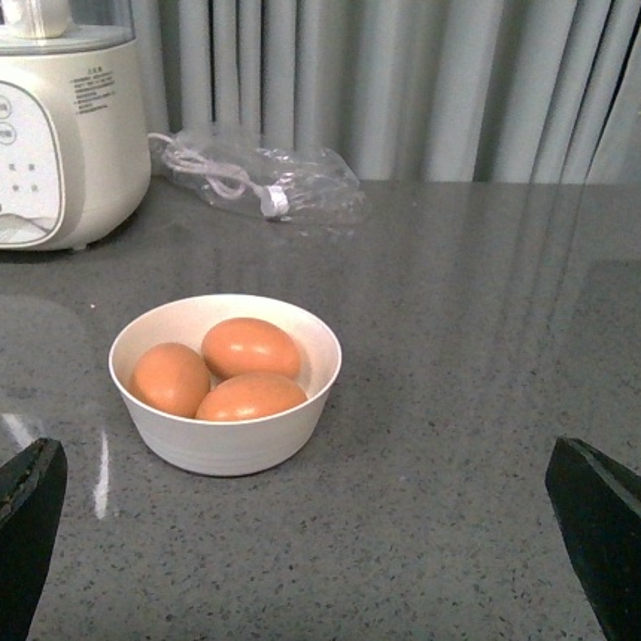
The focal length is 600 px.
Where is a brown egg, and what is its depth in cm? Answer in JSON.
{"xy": [254, 395], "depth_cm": 27.8}
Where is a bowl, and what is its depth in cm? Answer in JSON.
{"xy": [257, 444], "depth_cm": 27.0}
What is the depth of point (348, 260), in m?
0.52
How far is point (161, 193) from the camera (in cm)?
67.2
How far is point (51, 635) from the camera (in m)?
0.22
